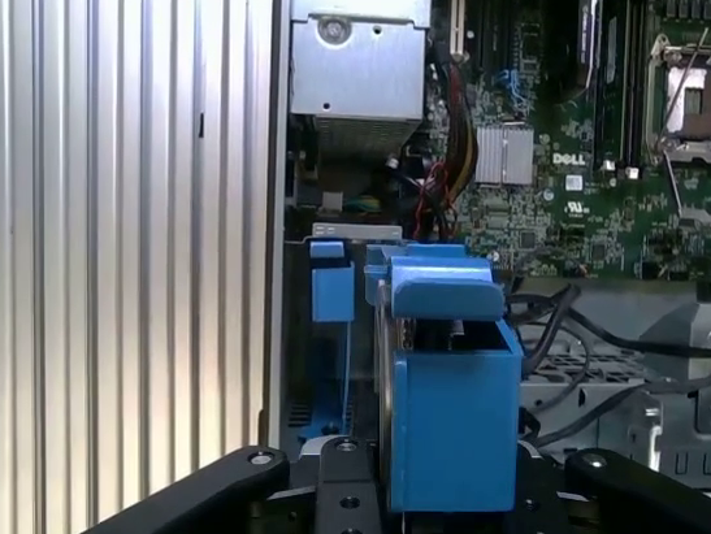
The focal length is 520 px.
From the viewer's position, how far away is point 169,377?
40.9cm

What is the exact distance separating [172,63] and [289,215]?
22.1cm

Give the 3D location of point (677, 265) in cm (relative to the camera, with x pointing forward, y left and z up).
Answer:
(40.2, -25.8, 0.1)

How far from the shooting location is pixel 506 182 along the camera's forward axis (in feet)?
1.265

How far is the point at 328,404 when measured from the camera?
0.318 metres

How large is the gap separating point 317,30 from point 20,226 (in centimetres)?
29.6

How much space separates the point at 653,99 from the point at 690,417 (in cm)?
24.0

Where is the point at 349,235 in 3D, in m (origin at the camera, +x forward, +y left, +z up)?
(0.252, 0.003, 0.015)

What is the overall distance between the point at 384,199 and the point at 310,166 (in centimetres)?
7.6

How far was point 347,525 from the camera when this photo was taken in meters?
0.085

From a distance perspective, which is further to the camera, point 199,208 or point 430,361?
point 199,208

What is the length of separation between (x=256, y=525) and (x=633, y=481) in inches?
2.85

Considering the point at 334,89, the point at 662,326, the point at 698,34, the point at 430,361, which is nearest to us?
the point at 430,361

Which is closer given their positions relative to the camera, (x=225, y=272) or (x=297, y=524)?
(x=297, y=524)

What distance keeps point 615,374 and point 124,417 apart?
1.200 feet

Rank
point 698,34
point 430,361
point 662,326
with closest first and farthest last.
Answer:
point 430,361 < point 662,326 < point 698,34

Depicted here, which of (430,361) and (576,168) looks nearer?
(430,361)

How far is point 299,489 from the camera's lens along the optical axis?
0.104 metres

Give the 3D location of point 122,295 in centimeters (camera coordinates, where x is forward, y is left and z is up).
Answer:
(40.3, 18.1, -2.2)

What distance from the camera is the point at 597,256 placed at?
15.74 inches

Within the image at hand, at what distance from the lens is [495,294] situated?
87mm

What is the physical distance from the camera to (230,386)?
1.354 ft

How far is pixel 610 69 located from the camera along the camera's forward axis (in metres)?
0.374
